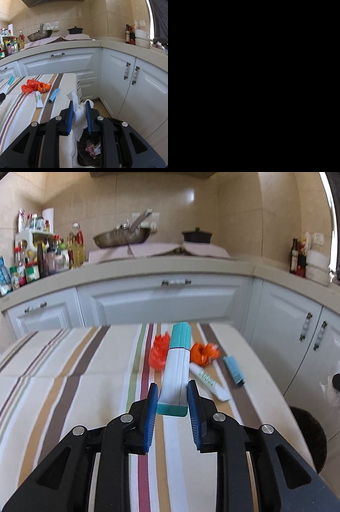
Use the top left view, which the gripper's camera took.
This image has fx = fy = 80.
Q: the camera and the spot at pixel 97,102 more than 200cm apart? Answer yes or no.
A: No
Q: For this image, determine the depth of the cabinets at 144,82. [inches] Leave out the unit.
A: 13.7
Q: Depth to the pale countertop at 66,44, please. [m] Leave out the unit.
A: 0.578
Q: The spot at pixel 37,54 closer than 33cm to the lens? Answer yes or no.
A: No
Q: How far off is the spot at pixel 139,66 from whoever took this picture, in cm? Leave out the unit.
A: 36.4
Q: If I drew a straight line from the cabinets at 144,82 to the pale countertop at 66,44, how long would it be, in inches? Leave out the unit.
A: 24.1
